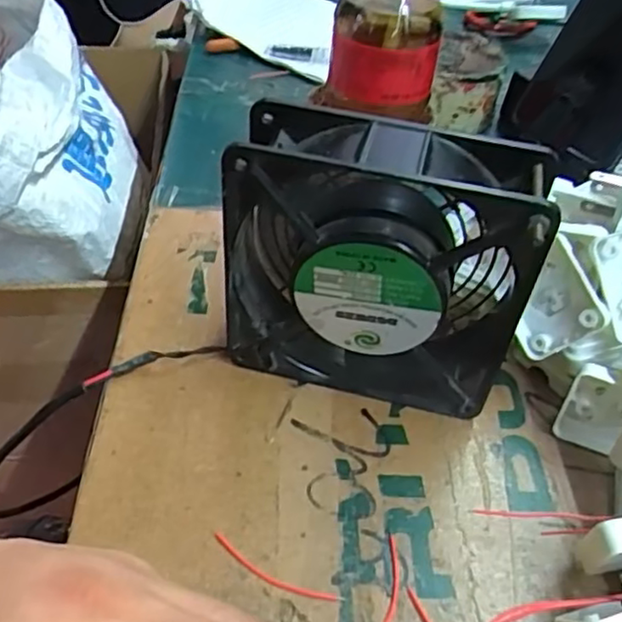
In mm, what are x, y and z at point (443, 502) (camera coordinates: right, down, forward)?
(54, 79, 270)

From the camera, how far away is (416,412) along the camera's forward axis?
30.2 centimetres

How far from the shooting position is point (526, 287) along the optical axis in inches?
9.70

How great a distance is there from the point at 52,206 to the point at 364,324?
264mm

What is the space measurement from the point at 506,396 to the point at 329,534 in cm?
11.1

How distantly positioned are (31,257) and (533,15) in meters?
0.49

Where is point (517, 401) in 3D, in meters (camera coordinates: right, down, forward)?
(0.098, 0.043, 0.310)

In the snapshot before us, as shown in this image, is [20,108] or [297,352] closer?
[297,352]

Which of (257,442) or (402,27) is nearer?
(257,442)

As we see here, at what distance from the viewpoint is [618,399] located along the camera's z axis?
0.28 m

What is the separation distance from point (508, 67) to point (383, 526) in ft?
1.18

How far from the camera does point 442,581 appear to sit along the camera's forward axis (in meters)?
0.25

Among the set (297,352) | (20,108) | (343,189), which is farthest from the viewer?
(20,108)

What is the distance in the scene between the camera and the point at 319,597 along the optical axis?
24.0cm

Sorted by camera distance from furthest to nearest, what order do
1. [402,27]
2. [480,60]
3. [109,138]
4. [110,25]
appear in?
[110,25]
[109,138]
[480,60]
[402,27]

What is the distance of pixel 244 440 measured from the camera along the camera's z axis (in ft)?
0.94

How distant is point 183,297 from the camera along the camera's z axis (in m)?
0.34

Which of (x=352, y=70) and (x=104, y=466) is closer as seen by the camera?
(x=104, y=466)

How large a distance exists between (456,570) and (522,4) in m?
0.53

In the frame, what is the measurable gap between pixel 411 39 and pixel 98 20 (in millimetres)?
849

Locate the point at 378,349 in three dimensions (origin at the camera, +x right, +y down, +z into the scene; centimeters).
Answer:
(2.9, 1.7, 28.2)

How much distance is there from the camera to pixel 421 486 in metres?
0.28

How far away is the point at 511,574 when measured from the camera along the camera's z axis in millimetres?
251
